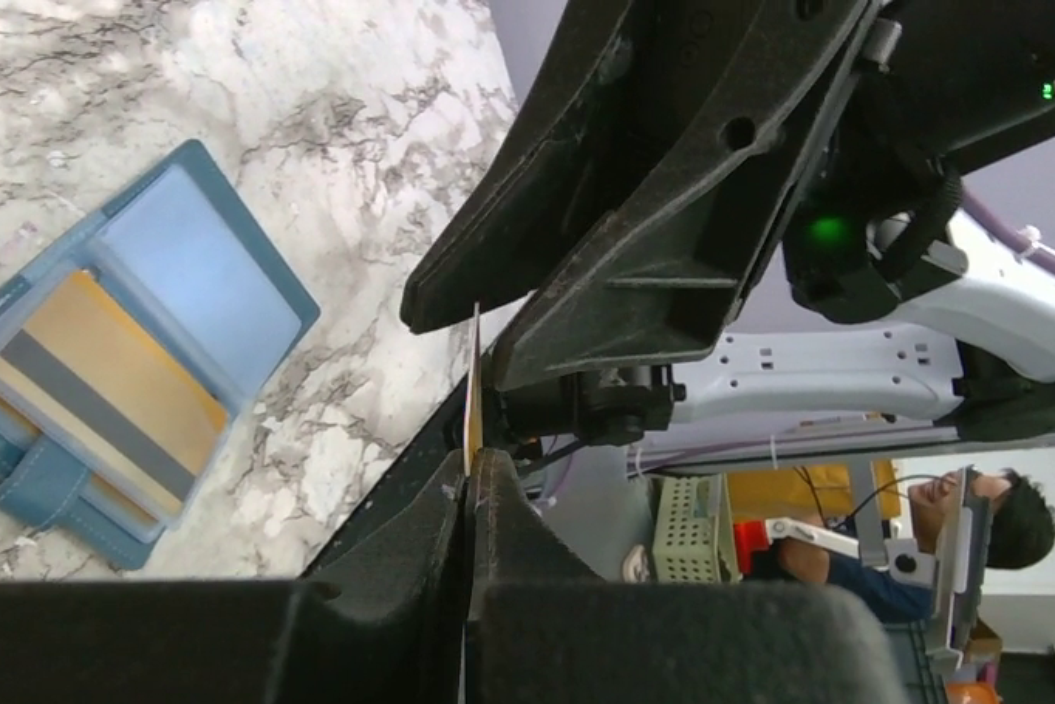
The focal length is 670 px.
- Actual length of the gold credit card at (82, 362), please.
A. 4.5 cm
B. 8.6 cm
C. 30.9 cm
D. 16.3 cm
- B. 8.6 cm
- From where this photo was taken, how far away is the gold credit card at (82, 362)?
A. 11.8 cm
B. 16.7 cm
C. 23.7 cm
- C. 23.7 cm
